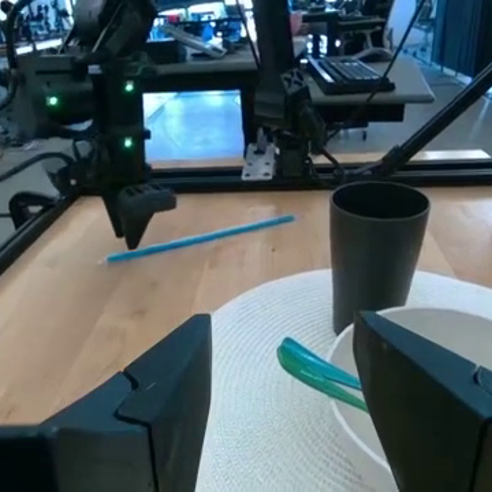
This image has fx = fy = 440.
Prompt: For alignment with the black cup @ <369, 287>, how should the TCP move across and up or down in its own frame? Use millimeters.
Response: right: 92, then down: 91

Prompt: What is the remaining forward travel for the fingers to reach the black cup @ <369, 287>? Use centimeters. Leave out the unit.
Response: 22.2

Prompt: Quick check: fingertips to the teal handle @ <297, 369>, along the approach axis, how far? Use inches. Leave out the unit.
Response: 4.5

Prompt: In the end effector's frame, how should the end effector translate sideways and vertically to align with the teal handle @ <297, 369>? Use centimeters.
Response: right: 2.2, then down: 9.2

